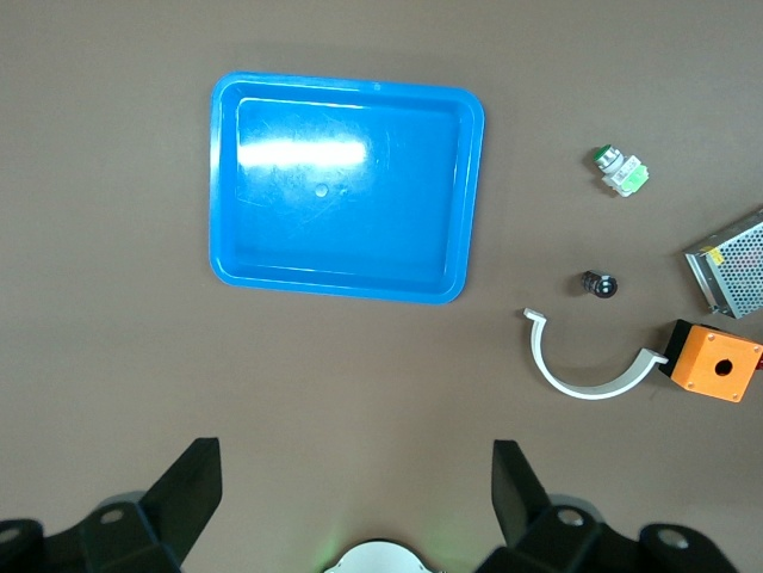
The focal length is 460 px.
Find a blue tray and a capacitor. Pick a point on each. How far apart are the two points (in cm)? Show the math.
Blue tray: pixel (347, 287), depth ≈ 60.0 cm
Capacitor: pixel (601, 283), depth ≈ 56.6 cm
Gap in the image plane ≈ 31.5 cm
Depth gap = 60.0 − 56.6 = 3.4 cm
Total distance = √(gap in the image plane² + depth gap²) = √(31.5² + 3.4²) = 31.7 cm
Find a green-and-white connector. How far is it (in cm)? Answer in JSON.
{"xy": [621, 172], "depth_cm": 55.3}
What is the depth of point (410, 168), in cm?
59.1
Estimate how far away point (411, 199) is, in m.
0.60
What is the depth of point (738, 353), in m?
0.56
